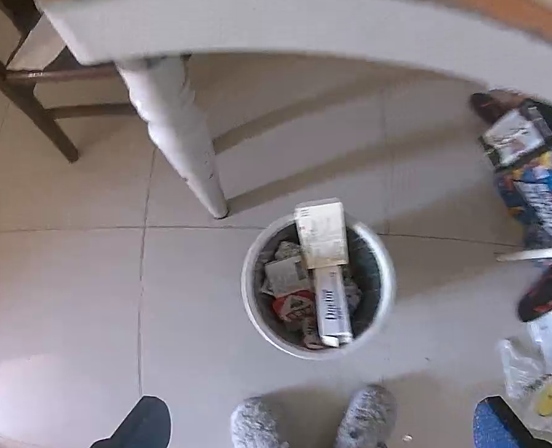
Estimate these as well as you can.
Measured in 3D, the distance from the spot at pixel x=324, y=51 to the spot at pixel x=382, y=121 is 78.3cm.
The photo places the spot at pixel x=295, y=173 at a depth of 95.1cm.
The distance of the spot at pixel x=399, y=356 from the spot at pixel x=383, y=133 is about 59.0cm.
Measured from the camera, the farther of the spot at pixel x=319, y=82 and the spot at pixel x=399, y=356 is the spot at pixel x=319, y=82.
The distance between the lens and the spot at pixel x=383, y=133 is 98.5cm.
From the viewpoint of this photo, the spot at pixel x=324, y=51 is 26.9cm away.
